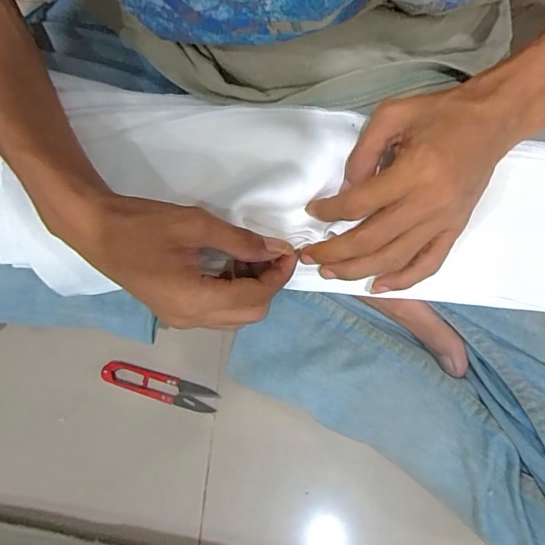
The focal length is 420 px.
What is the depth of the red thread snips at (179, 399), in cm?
37.1
